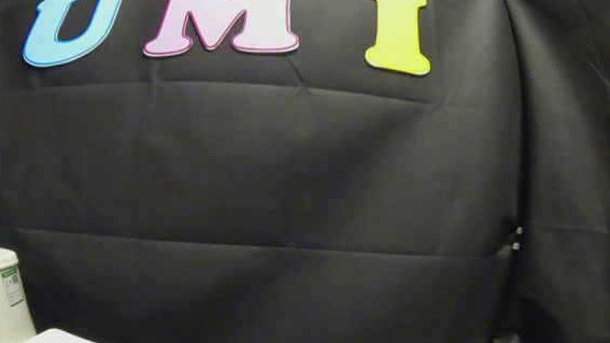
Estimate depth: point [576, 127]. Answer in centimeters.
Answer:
64 cm
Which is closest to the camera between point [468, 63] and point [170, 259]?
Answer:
point [170, 259]
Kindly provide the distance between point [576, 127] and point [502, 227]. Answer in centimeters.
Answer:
34 cm
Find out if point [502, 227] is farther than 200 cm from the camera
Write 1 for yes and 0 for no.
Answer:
0
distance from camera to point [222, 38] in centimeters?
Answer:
76 cm
